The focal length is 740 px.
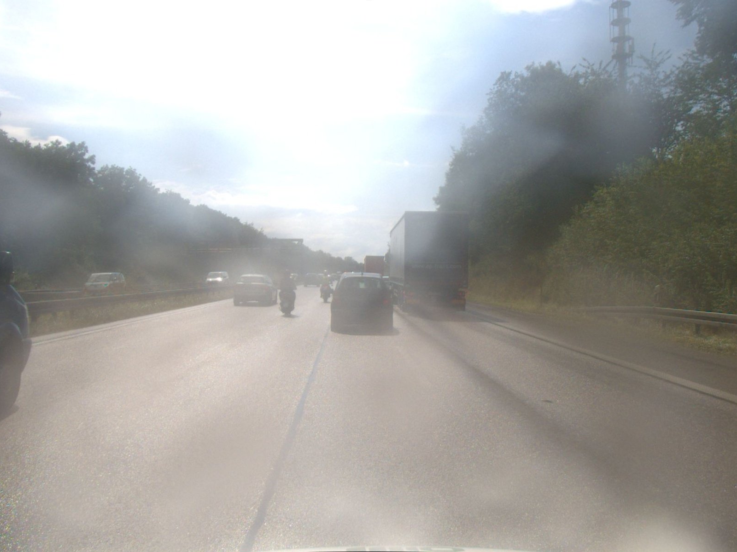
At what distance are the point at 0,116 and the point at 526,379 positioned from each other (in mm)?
74814

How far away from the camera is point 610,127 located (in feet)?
175

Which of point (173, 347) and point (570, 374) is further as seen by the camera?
point (173, 347)

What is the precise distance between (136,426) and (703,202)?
23099mm

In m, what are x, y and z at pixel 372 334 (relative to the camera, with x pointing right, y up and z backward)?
(0.11, -1.49, -19.82)

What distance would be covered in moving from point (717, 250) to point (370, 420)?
61.5 ft

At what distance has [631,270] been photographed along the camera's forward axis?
3049cm

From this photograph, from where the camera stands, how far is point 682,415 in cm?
823

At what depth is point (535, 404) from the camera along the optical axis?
29.6ft

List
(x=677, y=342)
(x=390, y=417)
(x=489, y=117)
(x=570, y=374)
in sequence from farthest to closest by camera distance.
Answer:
(x=489, y=117), (x=677, y=342), (x=570, y=374), (x=390, y=417)

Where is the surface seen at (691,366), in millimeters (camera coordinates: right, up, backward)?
(5636, -1508, -13013)

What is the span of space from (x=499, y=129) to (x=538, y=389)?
5476cm

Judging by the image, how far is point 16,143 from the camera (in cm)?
7221

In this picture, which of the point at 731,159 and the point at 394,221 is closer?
the point at 731,159

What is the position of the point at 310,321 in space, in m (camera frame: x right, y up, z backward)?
(-1.94, -1.44, -24.76)

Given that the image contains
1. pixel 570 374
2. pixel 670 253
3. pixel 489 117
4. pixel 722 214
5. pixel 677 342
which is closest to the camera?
pixel 570 374

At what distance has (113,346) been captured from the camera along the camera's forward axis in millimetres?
15511

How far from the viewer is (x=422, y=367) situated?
12424 mm

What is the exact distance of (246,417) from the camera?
805 cm

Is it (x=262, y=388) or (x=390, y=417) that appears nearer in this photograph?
(x=390, y=417)

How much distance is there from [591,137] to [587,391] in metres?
42.4

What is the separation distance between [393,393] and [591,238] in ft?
93.7

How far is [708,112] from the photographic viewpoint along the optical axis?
1826 inches
